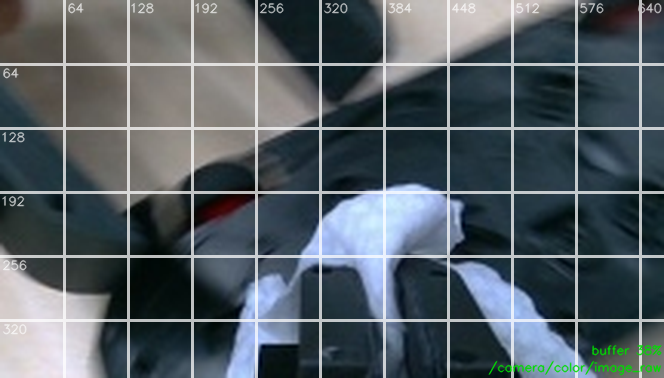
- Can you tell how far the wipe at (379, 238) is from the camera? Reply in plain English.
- 9.5 centimeters from the camera.
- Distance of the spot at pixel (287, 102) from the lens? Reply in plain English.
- Its depth is about 19.0 centimeters.
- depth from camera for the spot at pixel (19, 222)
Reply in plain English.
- It's 9.1 centimeters away.
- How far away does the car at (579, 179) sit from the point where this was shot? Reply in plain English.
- Somewhere near 10.6 centimeters.
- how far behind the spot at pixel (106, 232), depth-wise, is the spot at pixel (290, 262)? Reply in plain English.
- Around 2.3 centimeters deeper.
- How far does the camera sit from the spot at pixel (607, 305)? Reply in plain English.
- Depth: 9.7 centimeters.
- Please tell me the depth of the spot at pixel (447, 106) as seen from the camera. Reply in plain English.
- It's about 12.2 centimeters away.
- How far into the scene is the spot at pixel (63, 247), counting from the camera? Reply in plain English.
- Approximately 9.1 centimeters.
